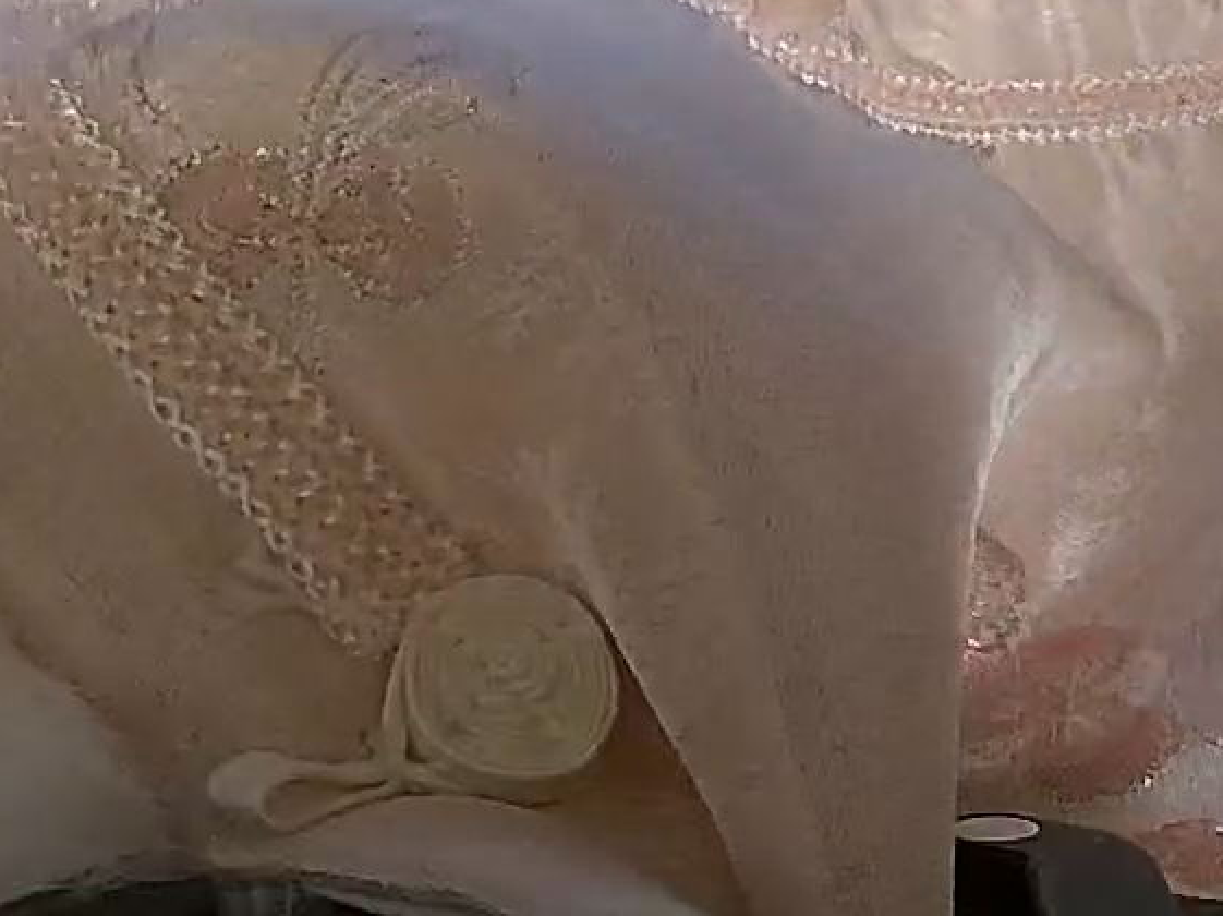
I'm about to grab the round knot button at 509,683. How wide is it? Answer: It measures about 1.4 centimetres.
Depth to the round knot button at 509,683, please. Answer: About 9.6 centimetres from the camera.
